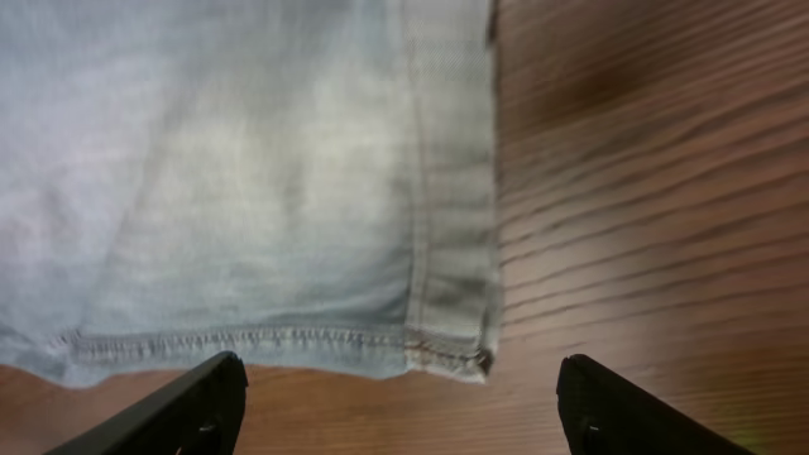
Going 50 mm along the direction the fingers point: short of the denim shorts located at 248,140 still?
yes
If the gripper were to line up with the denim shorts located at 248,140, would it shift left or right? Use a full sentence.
In this image, the denim shorts located at 248,140 sits on the gripper's left.
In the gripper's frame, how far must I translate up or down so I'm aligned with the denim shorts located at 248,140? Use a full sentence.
The gripper's vertical error to the denim shorts located at 248,140, expressed in its own frame, is 31 mm up.
